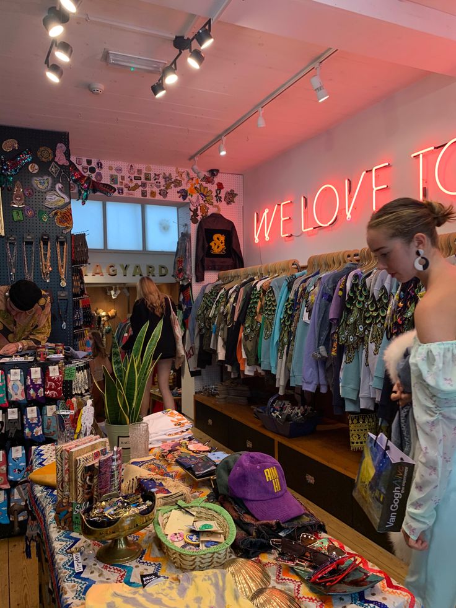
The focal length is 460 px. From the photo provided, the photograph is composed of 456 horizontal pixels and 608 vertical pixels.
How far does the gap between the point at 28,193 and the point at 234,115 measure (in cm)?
211

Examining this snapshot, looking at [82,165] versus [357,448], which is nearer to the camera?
[357,448]

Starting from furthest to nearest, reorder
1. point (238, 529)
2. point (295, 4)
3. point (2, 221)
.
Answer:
point (2, 221), point (295, 4), point (238, 529)

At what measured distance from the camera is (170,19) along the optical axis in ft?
9.12

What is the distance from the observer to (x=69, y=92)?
3.69m

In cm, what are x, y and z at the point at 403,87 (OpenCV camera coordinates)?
(139, -172, 369)

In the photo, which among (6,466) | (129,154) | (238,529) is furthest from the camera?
(129,154)

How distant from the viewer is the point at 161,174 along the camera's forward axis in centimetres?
572

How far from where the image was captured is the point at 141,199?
5.66m

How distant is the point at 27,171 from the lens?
448cm

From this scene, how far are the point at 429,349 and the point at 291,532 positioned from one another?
685 millimetres

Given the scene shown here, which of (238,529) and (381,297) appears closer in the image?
(238,529)

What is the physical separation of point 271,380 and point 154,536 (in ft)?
10.3

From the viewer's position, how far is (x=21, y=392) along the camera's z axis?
2922 millimetres

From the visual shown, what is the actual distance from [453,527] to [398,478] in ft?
0.88

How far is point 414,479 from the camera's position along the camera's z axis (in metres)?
1.42

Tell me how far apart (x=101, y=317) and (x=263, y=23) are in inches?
259

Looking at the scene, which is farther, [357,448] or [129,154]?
[129,154]

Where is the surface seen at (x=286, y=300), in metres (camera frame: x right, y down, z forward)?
(0.51, -0.03, 4.05)

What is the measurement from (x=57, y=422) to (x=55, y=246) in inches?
117

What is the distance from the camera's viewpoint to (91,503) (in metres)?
1.44

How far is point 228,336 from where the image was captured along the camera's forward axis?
484 centimetres

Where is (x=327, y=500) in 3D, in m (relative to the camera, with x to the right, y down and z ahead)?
(0.71, 1.39, 3.30)
